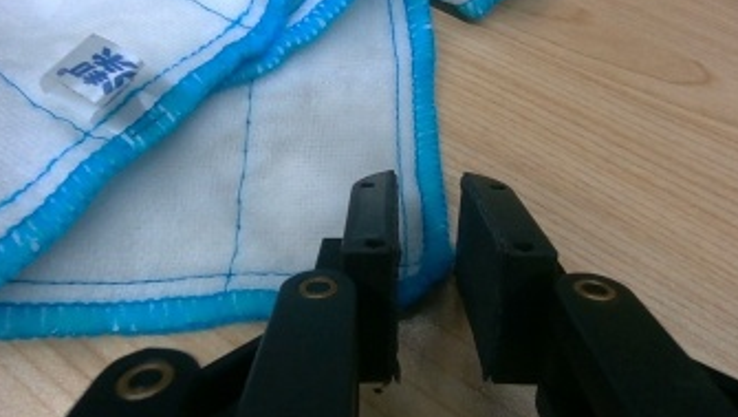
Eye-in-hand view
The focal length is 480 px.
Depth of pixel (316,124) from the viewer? 12.3 centimeters.
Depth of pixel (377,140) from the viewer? 12.3 centimeters.
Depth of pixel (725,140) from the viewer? 13.2 centimeters.
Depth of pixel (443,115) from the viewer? 13.3 centimeters.
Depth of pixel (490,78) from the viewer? 14.0 centimeters.
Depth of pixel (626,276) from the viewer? 11.3 centimeters.
